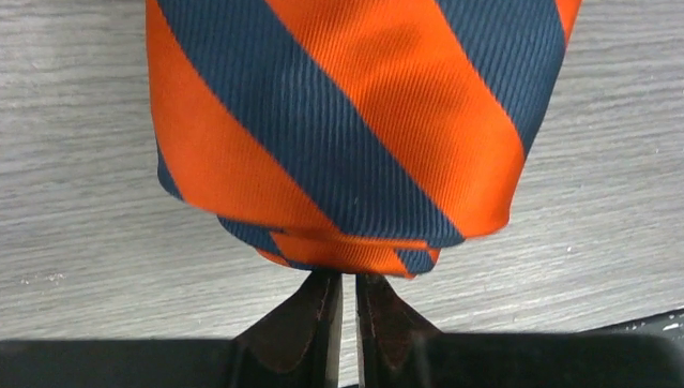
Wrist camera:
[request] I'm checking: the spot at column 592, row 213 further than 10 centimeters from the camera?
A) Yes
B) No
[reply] A
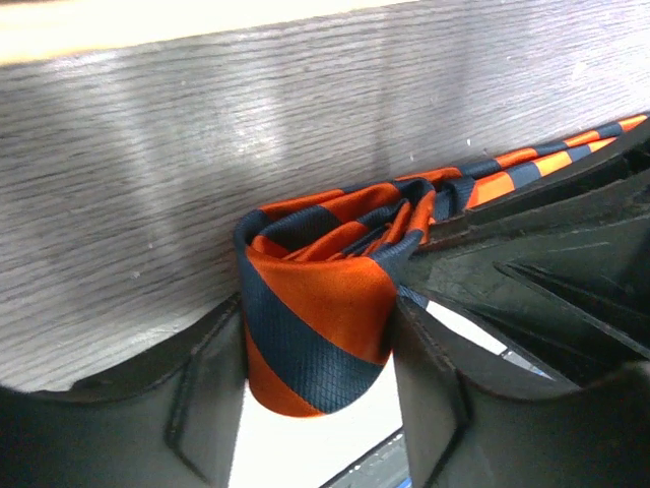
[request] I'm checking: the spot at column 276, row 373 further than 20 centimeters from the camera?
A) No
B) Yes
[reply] A
